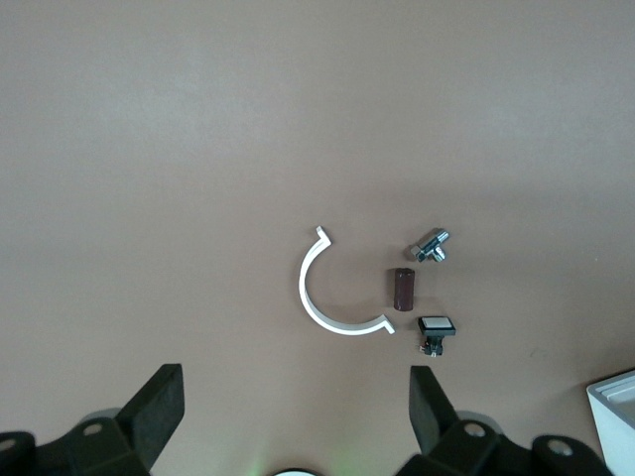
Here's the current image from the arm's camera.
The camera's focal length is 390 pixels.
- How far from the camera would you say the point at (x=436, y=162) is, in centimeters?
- 55.4 centimeters.
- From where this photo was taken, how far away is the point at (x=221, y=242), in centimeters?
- 57.9 centimeters.
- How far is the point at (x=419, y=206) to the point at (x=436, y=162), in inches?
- 2.7 inches.
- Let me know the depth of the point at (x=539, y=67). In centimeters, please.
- 52.5 centimeters.
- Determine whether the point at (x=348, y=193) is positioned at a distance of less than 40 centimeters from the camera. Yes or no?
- No.
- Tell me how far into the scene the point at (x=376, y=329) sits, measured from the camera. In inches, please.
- 23.5 inches.
